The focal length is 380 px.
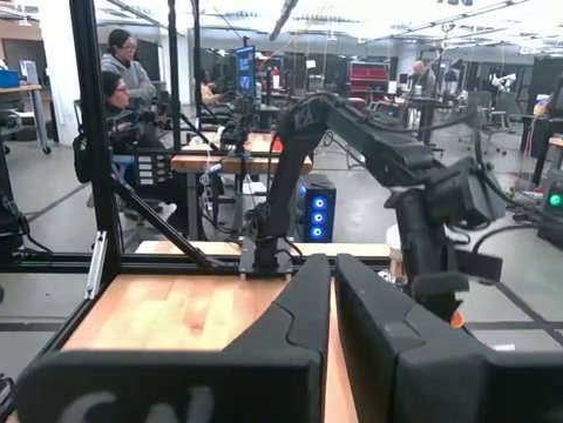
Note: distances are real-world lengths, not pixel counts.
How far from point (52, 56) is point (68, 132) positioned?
99.1cm

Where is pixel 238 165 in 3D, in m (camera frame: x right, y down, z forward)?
(-0.251, -0.272, 2.229)

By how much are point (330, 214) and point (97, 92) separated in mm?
2570

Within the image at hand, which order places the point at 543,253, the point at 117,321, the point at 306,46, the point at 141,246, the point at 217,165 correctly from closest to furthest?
1. the point at 117,321
2. the point at 141,246
3. the point at 217,165
4. the point at 543,253
5. the point at 306,46

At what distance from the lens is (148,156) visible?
228.8cm

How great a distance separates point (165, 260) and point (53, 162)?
512.0 centimetres

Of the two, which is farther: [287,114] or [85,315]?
[85,315]

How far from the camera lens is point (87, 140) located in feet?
2.554

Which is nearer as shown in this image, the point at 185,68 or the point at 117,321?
the point at 117,321

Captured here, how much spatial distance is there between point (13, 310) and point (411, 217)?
98.56 inches

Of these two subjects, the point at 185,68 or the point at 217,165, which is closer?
the point at 217,165

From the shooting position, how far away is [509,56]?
15.686ft

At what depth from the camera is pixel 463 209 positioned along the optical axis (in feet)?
1.403

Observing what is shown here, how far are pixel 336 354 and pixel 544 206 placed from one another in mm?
3729

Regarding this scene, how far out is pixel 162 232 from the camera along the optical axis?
86.6 centimetres

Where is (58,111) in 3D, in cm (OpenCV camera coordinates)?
(-309.6, -139.0, 523.2)

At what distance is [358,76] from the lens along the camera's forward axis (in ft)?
16.060

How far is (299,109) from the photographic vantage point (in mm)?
670

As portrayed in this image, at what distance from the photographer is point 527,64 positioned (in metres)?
4.778

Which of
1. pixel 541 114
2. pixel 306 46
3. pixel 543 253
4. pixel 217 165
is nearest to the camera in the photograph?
pixel 217 165

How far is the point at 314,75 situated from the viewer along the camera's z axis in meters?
4.844

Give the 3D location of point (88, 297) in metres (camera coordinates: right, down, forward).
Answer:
(-0.400, 0.179, 0.784)

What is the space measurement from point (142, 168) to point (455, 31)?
14.291 feet
